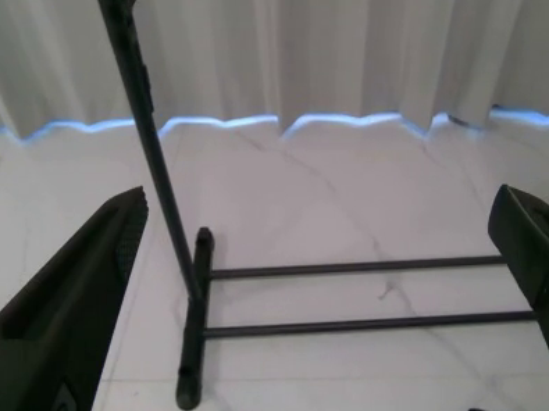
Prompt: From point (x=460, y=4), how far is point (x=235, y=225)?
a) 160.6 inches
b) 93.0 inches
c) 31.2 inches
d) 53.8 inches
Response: c

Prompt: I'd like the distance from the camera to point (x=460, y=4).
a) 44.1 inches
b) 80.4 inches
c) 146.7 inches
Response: a

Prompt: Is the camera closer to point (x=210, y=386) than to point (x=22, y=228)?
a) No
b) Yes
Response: b

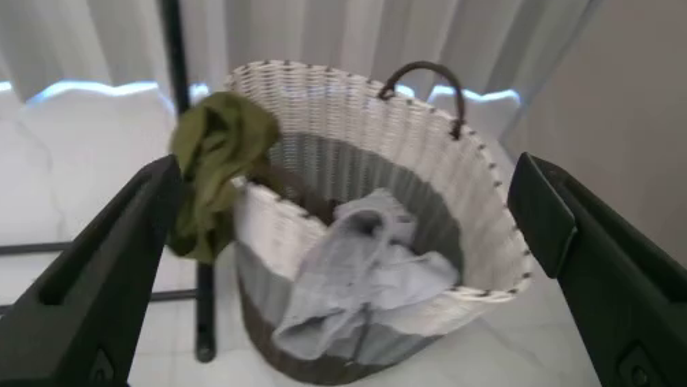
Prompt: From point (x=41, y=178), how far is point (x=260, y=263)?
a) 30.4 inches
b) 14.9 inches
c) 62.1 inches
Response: a

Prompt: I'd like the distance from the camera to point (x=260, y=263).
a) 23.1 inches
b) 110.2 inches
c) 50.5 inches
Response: a

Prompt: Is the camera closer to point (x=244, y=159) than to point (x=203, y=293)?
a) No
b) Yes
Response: b

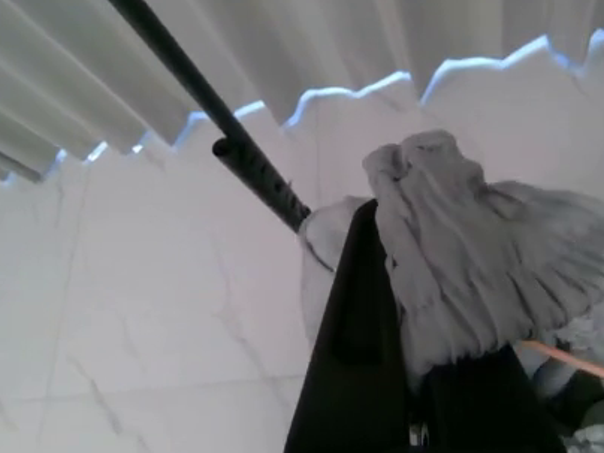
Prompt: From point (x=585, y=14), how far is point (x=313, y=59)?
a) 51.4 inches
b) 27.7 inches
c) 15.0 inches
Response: b

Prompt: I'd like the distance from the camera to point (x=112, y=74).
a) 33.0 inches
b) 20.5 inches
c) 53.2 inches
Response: c

